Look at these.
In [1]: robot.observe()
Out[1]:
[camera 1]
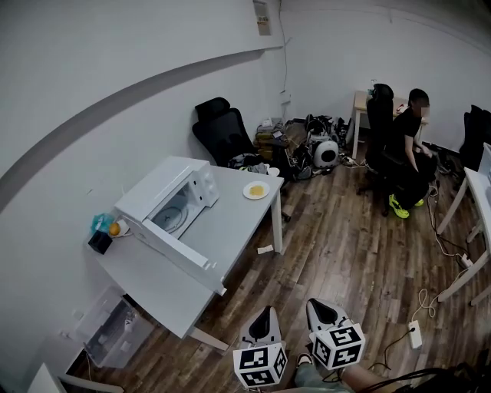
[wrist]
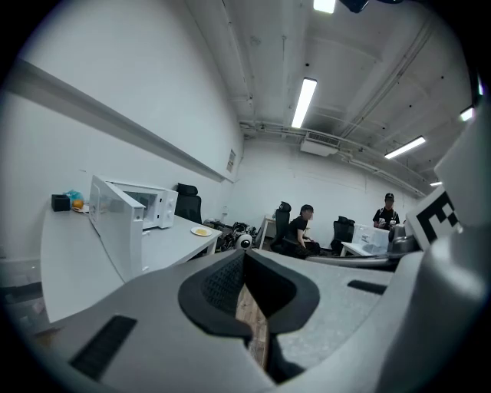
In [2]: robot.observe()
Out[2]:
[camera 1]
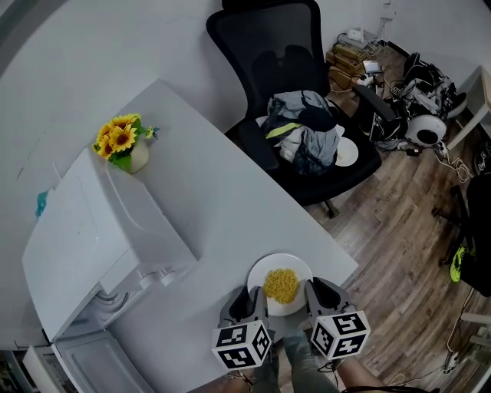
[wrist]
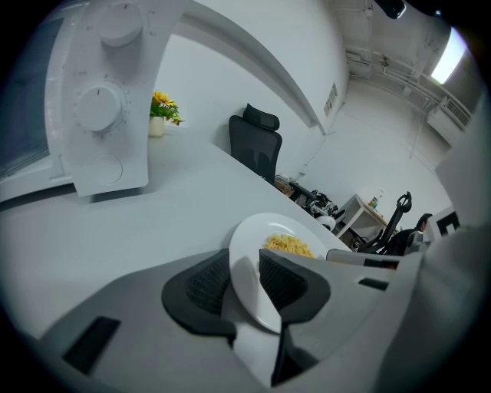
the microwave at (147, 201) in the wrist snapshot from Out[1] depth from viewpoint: 0.60 metres
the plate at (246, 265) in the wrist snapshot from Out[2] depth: 0.11 metres
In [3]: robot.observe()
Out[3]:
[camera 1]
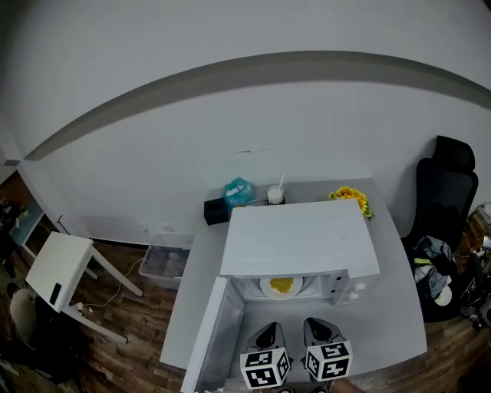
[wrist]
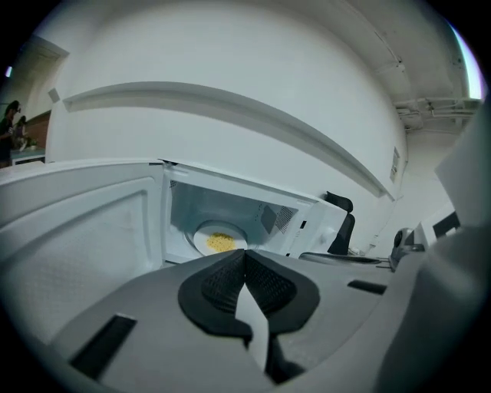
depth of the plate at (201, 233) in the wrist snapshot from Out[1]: 0.77 metres
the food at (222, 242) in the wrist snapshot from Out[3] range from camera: 0.31 metres
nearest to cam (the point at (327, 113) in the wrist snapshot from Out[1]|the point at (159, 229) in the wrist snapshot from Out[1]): The point at (159, 229) in the wrist snapshot from Out[1]
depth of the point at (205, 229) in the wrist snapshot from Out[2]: 0.13 metres
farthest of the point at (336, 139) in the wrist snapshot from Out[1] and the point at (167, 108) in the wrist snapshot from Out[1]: The point at (336, 139) in the wrist snapshot from Out[1]
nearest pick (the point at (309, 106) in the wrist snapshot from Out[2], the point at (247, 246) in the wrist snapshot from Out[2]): The point at (247, 246) in the wrist snapshot from Out[2]
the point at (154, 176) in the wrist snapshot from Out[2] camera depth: 0.17 metres
